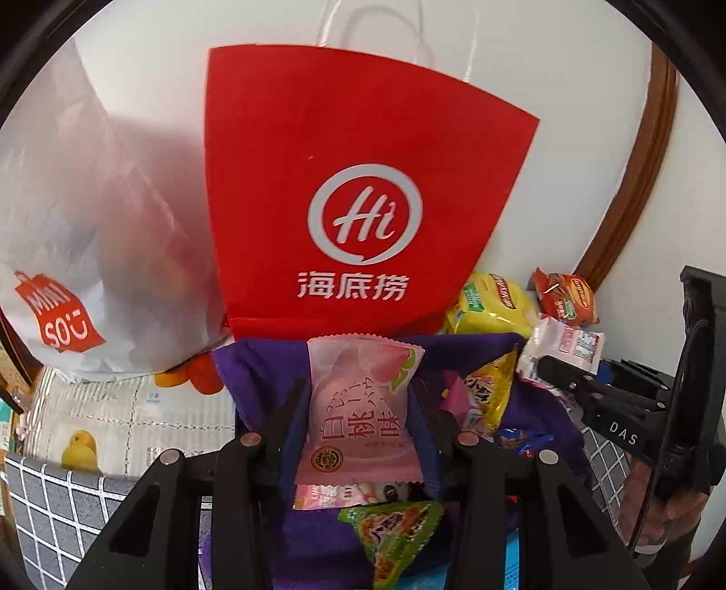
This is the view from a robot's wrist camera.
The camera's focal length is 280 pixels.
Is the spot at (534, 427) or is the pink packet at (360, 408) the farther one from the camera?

spot at (534, 427)

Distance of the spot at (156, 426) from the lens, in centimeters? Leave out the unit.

19.2

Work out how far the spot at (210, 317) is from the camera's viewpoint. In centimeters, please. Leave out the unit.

25.1

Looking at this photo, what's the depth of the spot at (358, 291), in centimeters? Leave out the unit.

24.4

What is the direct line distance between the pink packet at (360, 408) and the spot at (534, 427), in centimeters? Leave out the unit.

26.8

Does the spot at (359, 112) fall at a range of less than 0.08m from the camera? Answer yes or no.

no

